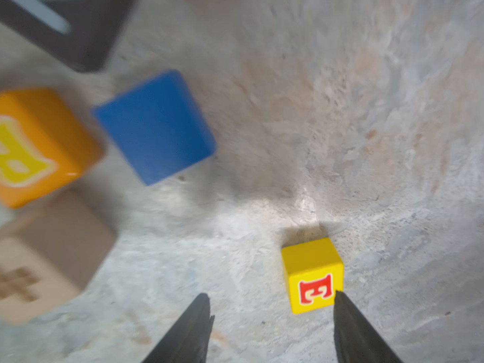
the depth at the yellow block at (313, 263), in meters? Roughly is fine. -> 0.11 m.
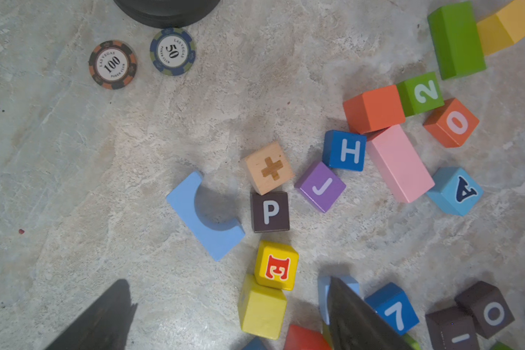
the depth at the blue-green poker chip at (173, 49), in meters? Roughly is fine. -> 0.21 m.
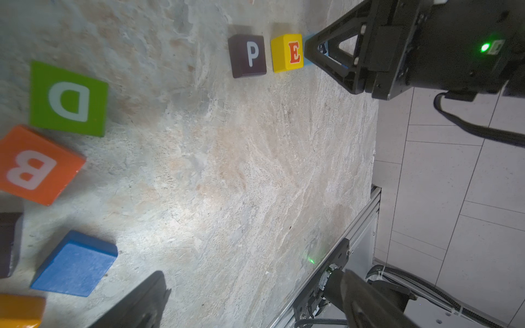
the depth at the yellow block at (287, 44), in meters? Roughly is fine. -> 0.17 m.
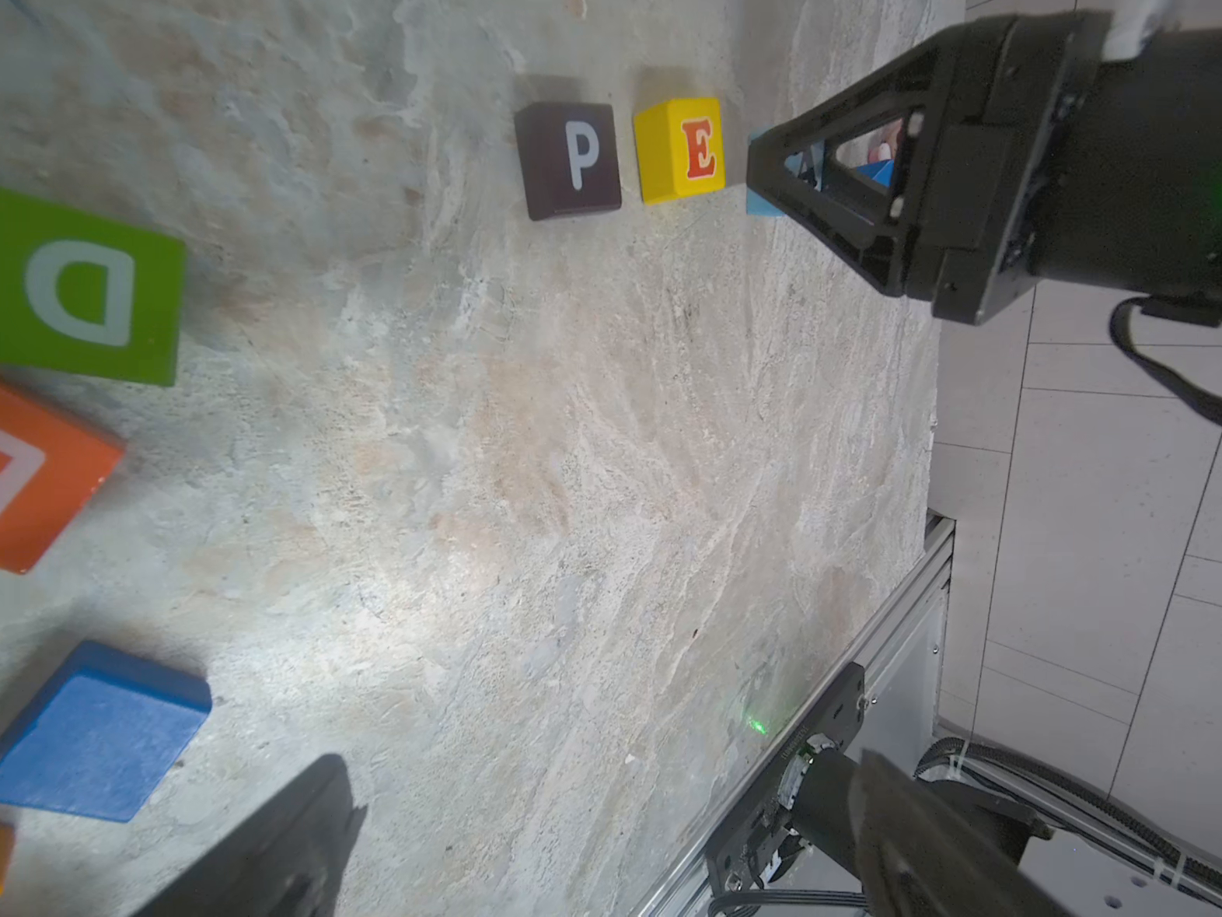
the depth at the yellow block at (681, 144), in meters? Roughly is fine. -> 0.18 m.
